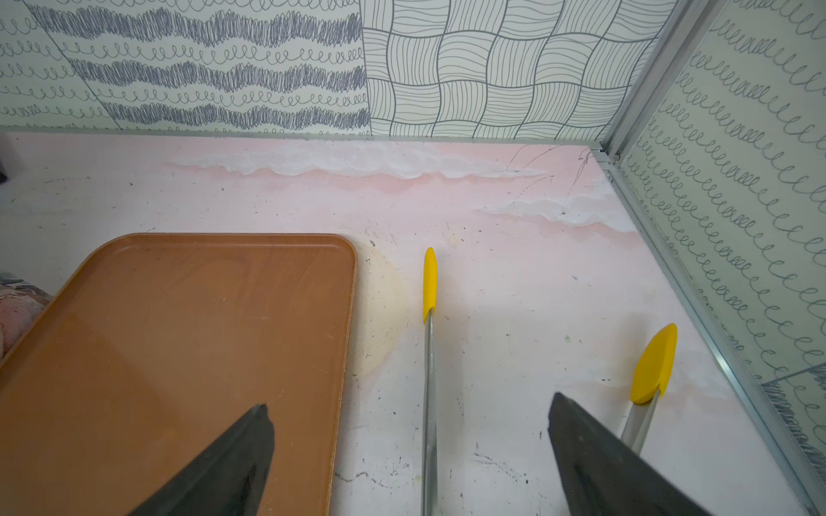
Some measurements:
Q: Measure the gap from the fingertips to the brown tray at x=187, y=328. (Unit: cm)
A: About 25.2 centimeters
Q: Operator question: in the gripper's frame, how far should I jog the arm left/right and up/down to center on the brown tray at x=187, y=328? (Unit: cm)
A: Left 19.7 centimeters, down 8.2 centimeters
